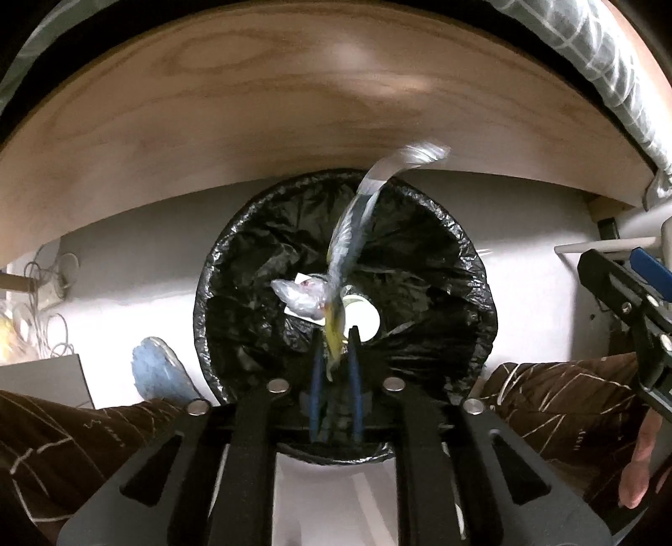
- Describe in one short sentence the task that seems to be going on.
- A gripper is dropping a piece of wrapper into a lined trash bin.
- How far from the black bag at 462,252 is the surface at 380,445?
- 8.2 inches
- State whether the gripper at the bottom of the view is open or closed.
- Mostly closed, pinching a wrapper
- How far from the surface at 534,156 is the surface at 511,249?
- 13.2 inches
- please estimate depth for the surface at 534,156
- 7.9 inches
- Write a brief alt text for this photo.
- Gripper holding a crumpled wrapper over a trash bin
